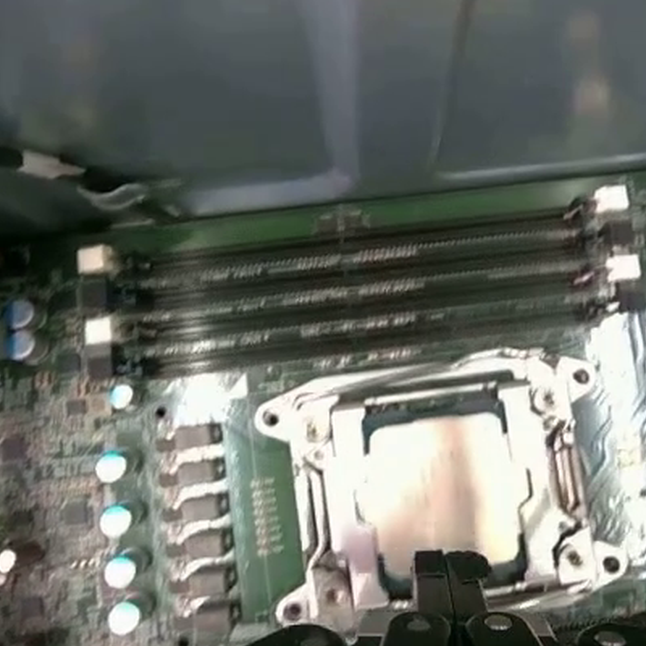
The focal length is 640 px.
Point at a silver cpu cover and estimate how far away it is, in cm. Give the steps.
Position in the image: (436, 456)
Opposite edges: (300, 506), (580, 470)
Apparent span = sqrt((580 - 300)**2 + (506 - 470)**2) = 282 px
Physical span ~ 8.2 cm
Depth = focal length * physical span / apparent span = 640 * 8.2 / 282 = 18.6 cm
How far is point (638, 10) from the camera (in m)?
0.119
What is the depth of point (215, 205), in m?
0.194
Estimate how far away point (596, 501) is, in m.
0.192
